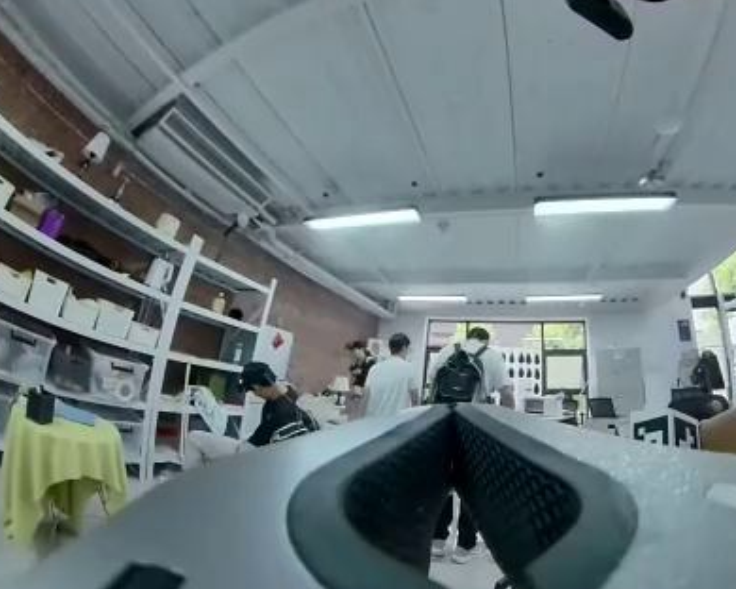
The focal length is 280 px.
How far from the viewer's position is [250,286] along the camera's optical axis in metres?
3.18

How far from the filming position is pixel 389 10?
1.16 m

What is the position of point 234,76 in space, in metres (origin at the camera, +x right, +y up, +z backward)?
(-1.110, 1.568, -1.820)

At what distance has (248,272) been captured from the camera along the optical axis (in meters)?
3.88

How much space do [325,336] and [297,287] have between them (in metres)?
1.14

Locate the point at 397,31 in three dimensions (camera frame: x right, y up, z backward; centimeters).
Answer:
(6.7, 151.1, -126.6)

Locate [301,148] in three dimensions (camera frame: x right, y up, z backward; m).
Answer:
(-0.665, 1.304, -2.477)

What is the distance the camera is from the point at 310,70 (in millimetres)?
1676

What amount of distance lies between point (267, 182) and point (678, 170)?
4.06m

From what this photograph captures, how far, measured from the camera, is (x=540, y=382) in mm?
4875

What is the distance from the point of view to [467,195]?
8.379ft

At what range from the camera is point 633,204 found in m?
1.52

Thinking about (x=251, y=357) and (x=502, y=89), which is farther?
(x=251, y=357)

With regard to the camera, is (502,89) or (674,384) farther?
(674,384)

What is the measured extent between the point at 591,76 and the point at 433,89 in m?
1.05

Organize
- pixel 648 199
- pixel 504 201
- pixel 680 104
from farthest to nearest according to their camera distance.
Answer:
pixel 504 201 → pixel 648 199 → pixel 680 104

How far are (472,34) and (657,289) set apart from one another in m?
5.10

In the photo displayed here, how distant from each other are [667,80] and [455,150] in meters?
1.66

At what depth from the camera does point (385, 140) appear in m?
2.16

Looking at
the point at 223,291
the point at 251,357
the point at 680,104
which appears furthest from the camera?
the point at 223,291

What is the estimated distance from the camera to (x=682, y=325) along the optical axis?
3.47 m

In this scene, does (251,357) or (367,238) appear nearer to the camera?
(251,357)

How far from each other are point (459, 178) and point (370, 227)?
1.51m
